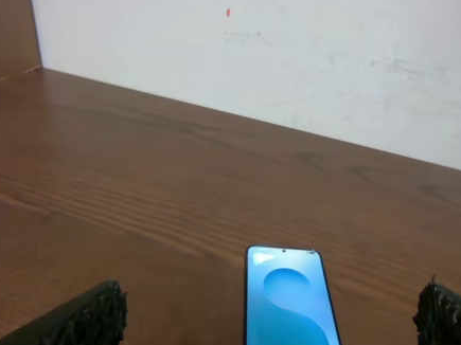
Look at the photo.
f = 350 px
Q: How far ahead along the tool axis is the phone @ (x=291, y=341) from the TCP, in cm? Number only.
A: 11.2
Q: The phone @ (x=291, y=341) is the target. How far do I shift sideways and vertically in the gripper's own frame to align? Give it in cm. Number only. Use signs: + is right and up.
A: +1.4, -15.7
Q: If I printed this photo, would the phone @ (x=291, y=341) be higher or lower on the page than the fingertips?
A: lower
